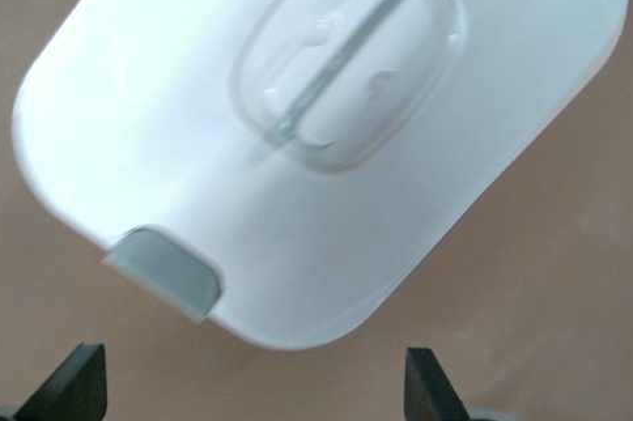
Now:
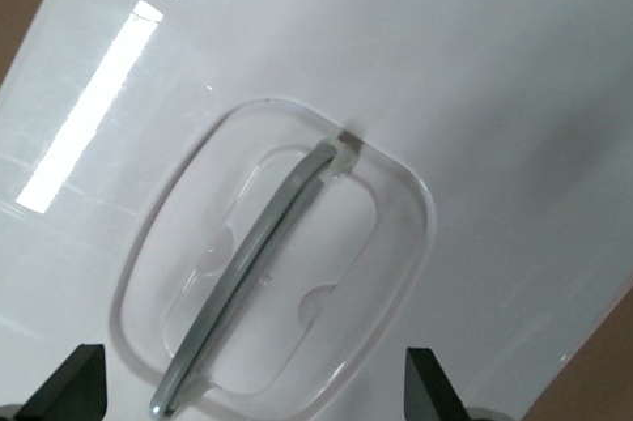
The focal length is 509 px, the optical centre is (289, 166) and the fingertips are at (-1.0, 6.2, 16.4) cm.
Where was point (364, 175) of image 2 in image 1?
out of view
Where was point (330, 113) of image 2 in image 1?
out of view
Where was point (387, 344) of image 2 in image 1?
[415, 123]
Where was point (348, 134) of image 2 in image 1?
out of view
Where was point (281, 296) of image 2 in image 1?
[359, 73]
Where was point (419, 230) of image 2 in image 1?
[452, 46]
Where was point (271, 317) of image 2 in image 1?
[349, 88]
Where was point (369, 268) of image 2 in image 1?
[417, 65]
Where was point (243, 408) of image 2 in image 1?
[313, 155]
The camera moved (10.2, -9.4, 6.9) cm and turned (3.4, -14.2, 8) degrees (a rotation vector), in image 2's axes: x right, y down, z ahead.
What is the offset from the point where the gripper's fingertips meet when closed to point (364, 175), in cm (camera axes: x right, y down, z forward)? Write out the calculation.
In image 1: out of view, so can't triangulate
Depth: about 18.8 cm
Right of the camera = (x - centre x) * depth / focal length = (364 - 289) * 18.8 / 509 = 2.8 cm
Down from the camera = (y - centre y) * depth / focal length = (175 - 166) * 18.8 / 509 = 0.3 cm
From the fingertips = (right, down, depth) - fingertips = (2.8, 0.3, 18.8) - (-1.0, 6.2, 16.4) = (3.8, -5.9, 2.4) cm
Would closing now pinch that exact spot? no
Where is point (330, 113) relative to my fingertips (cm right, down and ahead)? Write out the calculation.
In image 1: out of view, so can't triangulate
Depth: about 18.4 cm
Right of the camera = (x - centre x) * depth / focal length = (330 - 289) * 18.4 / 509 = 1.5 cm
Down from the camera = (y - centre y) * depth / focal length = (113 - 166) * 18.4 / 509 = -1.9 cm
From the fingertips = (right, down, depth) - fingertips = (1.5, -1.9, 18.4) - (-1.0, 6.2, 16.4) = (2.5, -8.1, 2.0) cm
Would closing now pinch that exact spot? no
